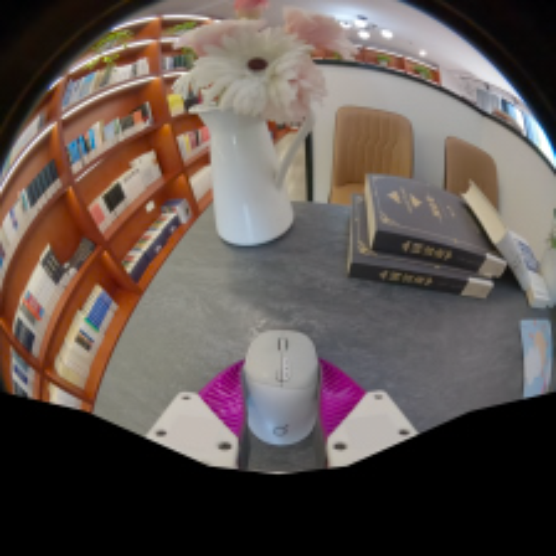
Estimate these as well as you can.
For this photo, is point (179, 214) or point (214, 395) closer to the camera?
Point (214, 395) is closer.
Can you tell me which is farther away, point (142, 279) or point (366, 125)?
Probably point (142, 279).
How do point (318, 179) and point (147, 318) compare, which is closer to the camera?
point (147, 318)
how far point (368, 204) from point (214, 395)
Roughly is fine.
They're about 30 centimeters apart.
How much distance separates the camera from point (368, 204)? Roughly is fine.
It's about 29 centimeters away.
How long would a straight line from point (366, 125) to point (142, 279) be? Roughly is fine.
I'd say 162 centimeters.
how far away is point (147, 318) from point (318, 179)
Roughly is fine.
About 125 centimeters, straight-line.
